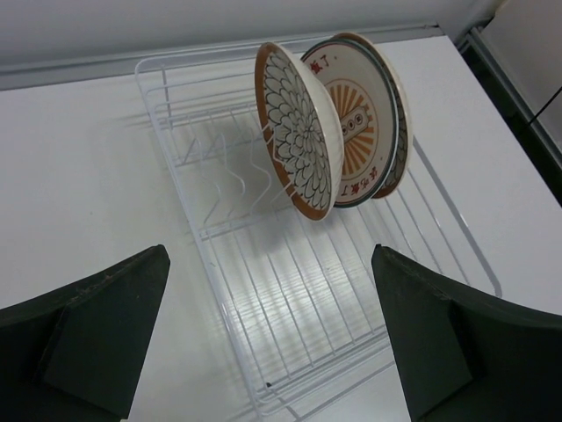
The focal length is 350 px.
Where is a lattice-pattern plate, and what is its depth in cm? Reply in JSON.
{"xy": [298, 132], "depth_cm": 42.9}
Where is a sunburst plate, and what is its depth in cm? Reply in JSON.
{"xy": [362, 132], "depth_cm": 39.4}
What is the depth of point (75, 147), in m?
0.44
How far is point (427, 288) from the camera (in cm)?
9.5
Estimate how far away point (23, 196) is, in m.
0.40
